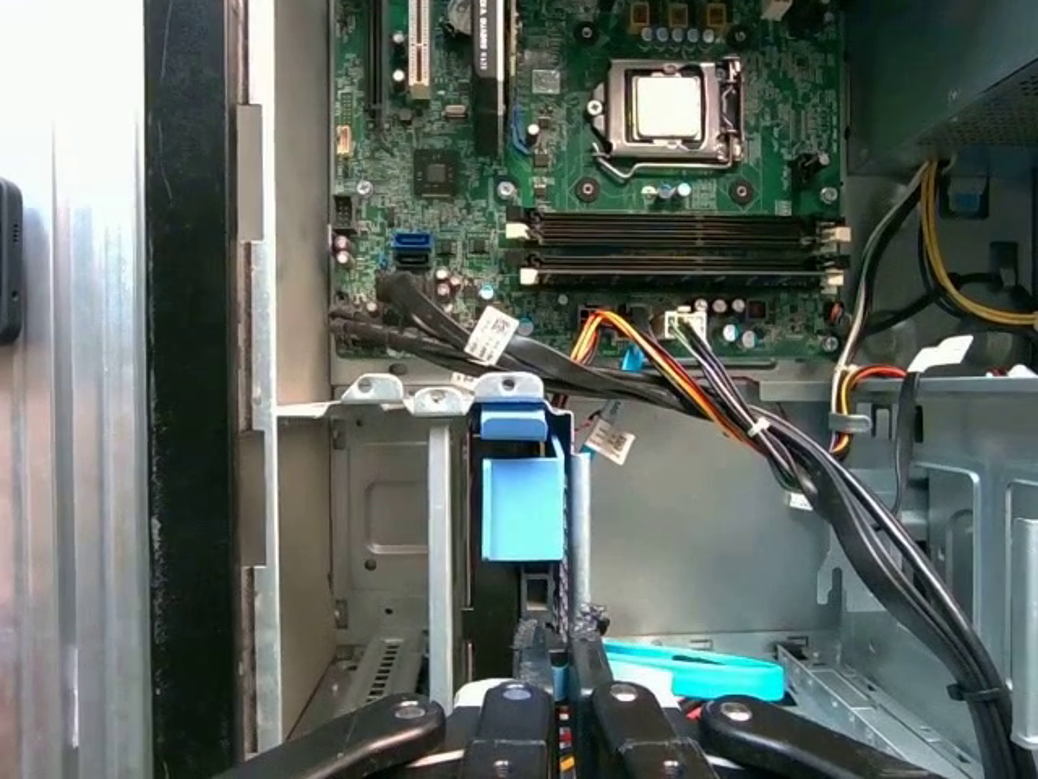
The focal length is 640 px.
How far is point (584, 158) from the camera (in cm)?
30.2
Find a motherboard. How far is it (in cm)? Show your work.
Location: (560, 161)
Endpoints: (334, 181), (840, 181)
Span in pixels = 840 − 334 = 506 px
Physical span ≈ 24.2 cm
Distance = focal length × physical span / span in pixels = 640 × 24.2 / 506 = 30.6 cm
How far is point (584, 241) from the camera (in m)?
0.29
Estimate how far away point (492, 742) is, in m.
0.10
